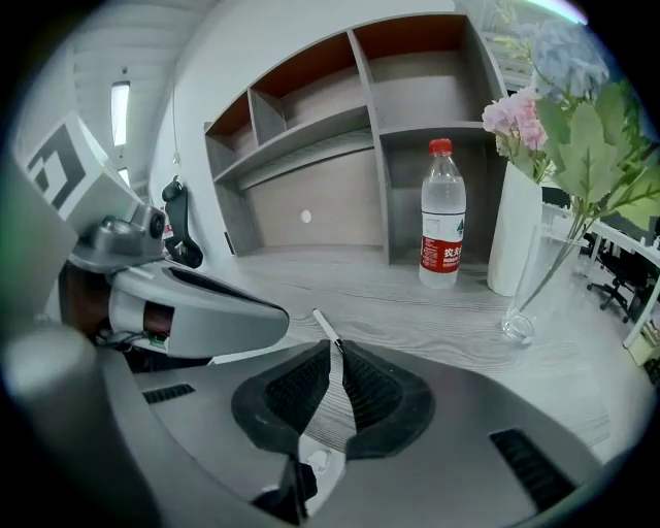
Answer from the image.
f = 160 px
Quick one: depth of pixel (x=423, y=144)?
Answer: Around 27.7cm.
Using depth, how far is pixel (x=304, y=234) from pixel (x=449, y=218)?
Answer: Around 48.7cm.
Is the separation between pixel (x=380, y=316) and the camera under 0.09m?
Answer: Nope.
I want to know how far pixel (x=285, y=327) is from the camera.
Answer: Around 10.4cm.
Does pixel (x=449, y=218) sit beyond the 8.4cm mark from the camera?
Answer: Yep.
